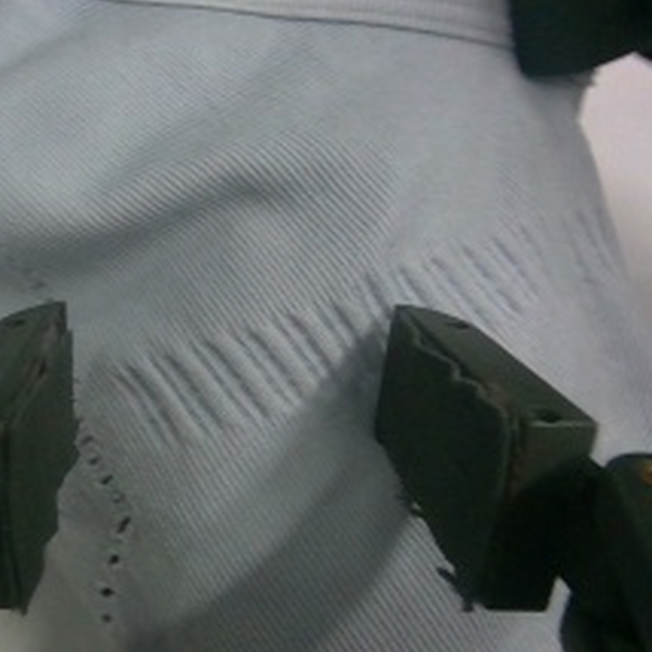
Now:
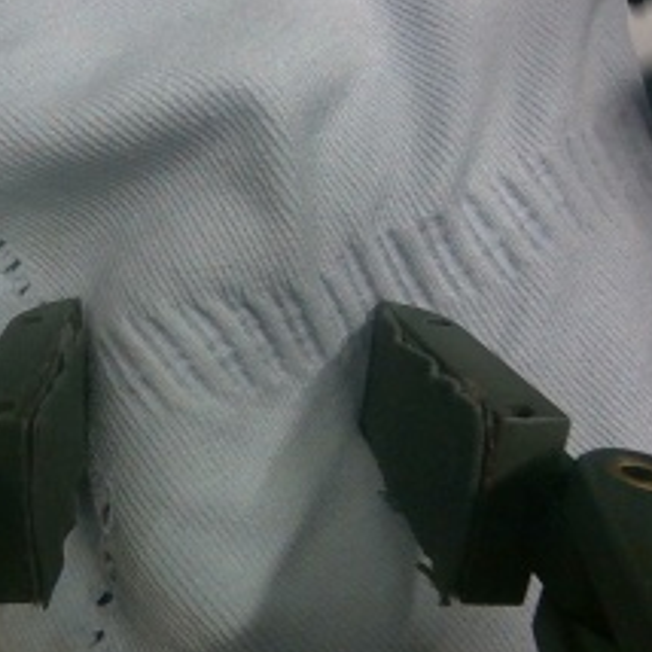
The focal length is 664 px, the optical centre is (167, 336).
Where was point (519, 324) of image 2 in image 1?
hidden
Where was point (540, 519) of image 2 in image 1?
on the gripper
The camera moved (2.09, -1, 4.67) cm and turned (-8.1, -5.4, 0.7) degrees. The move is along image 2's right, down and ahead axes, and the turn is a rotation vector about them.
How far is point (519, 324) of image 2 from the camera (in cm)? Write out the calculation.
Same point in image 1: hidden, so can't triangulate
Depth by eye ≈ 12.0 cm
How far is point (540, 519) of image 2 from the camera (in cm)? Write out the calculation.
Same point in image 1: it moves with the camera, so can't triangulate
Depth by eye ≈ 7.5 cm
